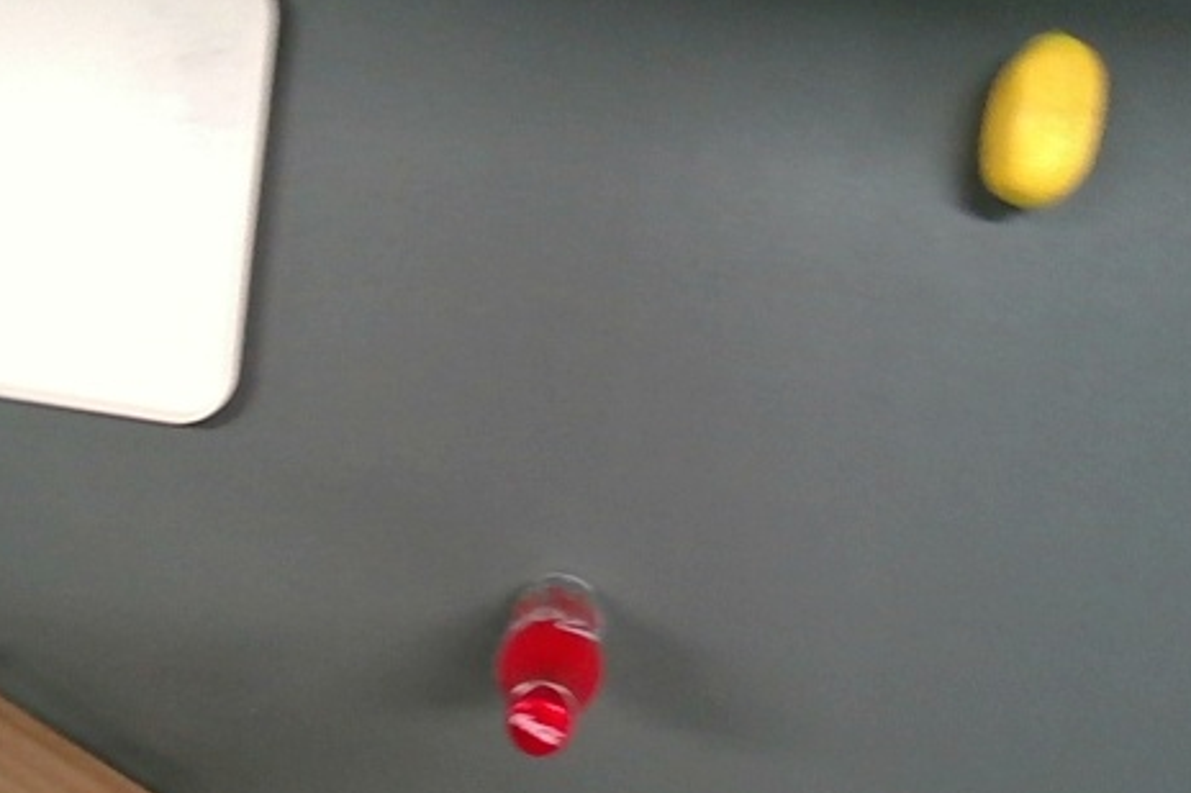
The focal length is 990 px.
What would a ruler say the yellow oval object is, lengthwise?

89 mm

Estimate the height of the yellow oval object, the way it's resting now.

50 mm

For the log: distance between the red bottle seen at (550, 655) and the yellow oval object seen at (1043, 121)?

373 mm

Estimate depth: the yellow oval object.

506 mm

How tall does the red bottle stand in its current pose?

189 mm

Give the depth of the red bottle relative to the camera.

473 mm

